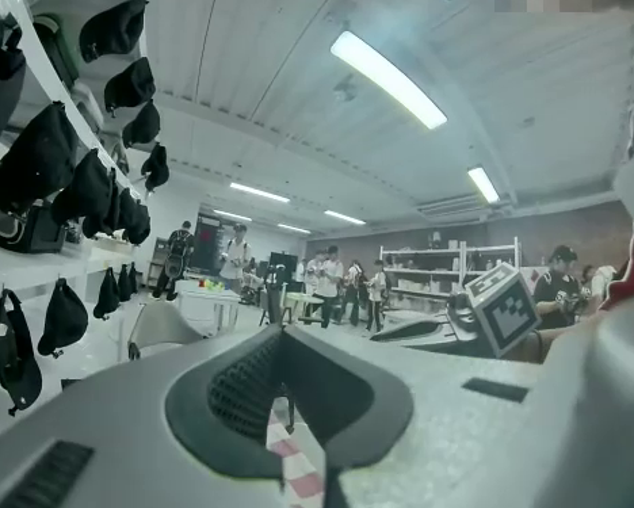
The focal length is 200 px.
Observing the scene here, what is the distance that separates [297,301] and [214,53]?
3.19 m

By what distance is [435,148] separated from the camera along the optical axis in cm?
237.4

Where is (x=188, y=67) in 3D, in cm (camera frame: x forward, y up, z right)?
(121.6, 179.4, -115.9)

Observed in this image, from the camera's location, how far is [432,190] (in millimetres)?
3601

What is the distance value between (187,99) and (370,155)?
8.341 feet

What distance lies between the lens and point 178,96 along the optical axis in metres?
1.58

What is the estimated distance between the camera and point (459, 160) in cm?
252.6

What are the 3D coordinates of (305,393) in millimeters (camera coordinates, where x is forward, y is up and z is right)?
(90, -66, -3)

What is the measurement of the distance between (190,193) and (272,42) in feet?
12.85

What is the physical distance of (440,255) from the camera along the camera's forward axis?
4062 millimetres

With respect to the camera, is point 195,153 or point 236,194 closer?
point 195,153

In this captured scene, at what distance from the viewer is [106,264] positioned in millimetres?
668

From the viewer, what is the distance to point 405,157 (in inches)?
106.60

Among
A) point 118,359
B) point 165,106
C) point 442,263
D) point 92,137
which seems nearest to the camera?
point 92,137

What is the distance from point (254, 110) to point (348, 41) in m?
1.48

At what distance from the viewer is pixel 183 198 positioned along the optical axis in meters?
3.92

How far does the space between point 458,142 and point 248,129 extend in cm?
264.8

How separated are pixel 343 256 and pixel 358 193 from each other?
208.6 centimetres

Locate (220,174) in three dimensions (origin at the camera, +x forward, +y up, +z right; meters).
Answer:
(3.649, 1.632, -1.957)

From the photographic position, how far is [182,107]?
64.26 inches

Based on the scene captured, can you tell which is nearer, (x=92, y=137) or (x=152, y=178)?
(x=92, y=137)

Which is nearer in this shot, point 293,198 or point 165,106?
point 165,106

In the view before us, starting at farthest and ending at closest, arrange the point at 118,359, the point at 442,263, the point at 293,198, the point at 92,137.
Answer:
the point at 293,198, the point at 442,263, the point at 118,359, the point at 92,137
